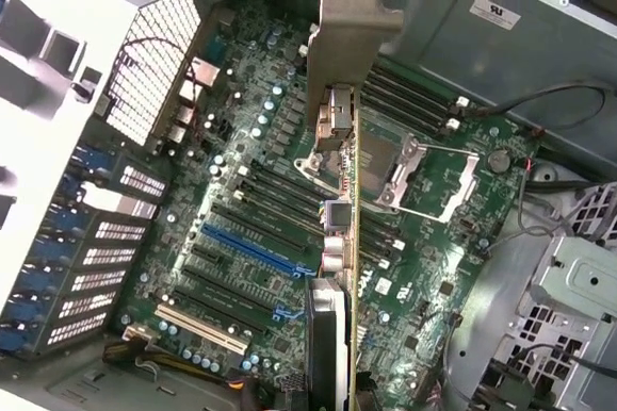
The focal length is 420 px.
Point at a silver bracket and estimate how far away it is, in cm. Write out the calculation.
Location: (582, 277)
Opposite edges: (585, 315), (605, 250)
Size in the image = sqrt((605 - 585)**2 + (315 - 250)**2) = 68 px
True size ~ 4.9 cm
Distance = focal length * true size / size in the image = 420 * 4.9 / 68 = 30.3 cm
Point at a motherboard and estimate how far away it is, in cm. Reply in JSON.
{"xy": [234, 244], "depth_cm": 37.2}
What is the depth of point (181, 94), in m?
0.345
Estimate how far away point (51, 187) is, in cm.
22.5
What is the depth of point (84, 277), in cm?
29.4
